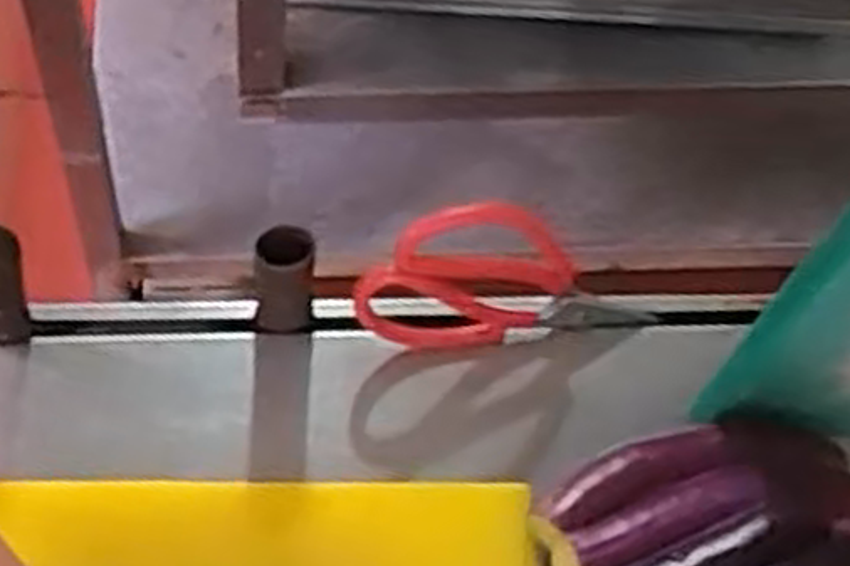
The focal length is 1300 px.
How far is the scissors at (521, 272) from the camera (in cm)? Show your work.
Edges: (389, 344), (642, 311)
Physical span across the line of sight ≈ 14.0 cm
Span in the image = sqrt((642 - 389)^2 + (344 - 311)^2) = 255 px
Distance = focal length * physical span / span in the image = 1300 * 14.0 / 255 = 71.4 cm
